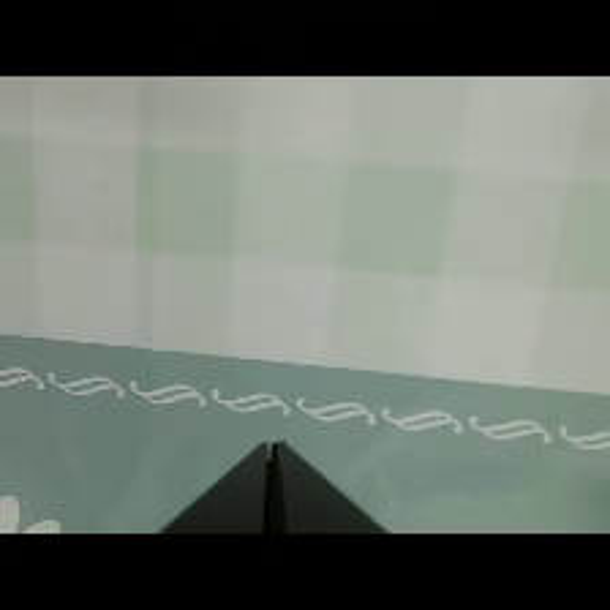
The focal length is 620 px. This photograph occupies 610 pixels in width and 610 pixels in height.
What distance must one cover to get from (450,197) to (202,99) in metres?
0.10

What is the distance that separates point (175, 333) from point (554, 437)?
0.540 ft

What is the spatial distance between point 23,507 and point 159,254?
142 millimetres

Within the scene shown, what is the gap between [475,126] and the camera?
0.745ft

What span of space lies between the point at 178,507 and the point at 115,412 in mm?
54

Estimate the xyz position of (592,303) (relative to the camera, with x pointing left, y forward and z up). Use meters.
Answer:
(-0.127, 0.243, 0.014)

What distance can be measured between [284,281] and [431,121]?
8.1 centimetres

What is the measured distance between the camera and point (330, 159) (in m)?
0.23

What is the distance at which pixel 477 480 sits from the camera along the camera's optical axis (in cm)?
27.2

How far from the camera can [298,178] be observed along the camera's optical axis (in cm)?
23.8

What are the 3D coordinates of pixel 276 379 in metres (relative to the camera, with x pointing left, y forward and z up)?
(-0.005, 0.266, -0.017)

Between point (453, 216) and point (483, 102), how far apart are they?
4.1cm

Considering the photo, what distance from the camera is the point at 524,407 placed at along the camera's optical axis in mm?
259

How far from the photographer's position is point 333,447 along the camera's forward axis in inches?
10.76

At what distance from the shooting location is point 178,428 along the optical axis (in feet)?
0.91

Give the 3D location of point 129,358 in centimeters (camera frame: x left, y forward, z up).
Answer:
(5.8, 26.9, -0.8)

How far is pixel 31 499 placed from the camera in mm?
295

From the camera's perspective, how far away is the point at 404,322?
9.93 inches
